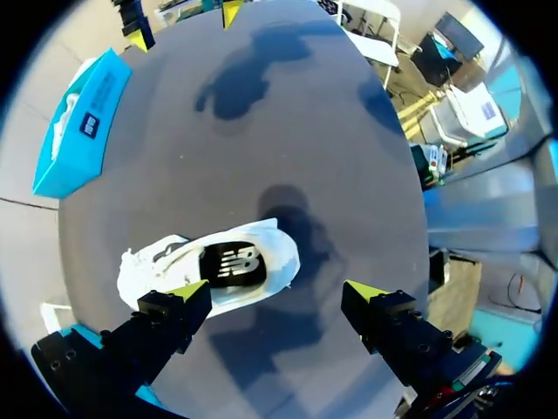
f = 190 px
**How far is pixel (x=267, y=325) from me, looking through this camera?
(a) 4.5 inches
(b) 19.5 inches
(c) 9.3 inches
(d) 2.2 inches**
c

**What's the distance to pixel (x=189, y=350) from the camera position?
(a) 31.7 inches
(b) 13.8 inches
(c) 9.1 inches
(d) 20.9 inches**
c

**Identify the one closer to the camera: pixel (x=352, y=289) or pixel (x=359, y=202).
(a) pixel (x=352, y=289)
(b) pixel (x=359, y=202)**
a

